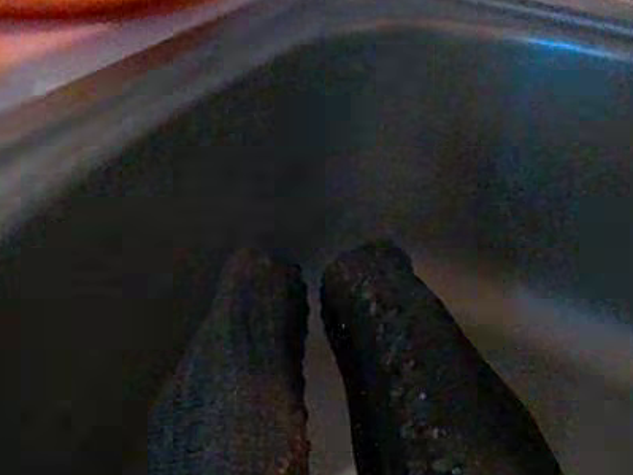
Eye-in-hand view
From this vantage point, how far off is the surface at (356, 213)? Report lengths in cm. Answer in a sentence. Seen from the camera, the surface at (356, 213) lies at a depth of 33.7 cm.
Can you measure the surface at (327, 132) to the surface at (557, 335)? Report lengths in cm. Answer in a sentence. The straight-line distance between the surface at (327, 132) and the surface at (557, 335) is 18.3 cm.
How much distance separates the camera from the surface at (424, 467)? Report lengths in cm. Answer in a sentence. From where the picture was taken, the surface at (424, 467) is about 6.1 cm away.
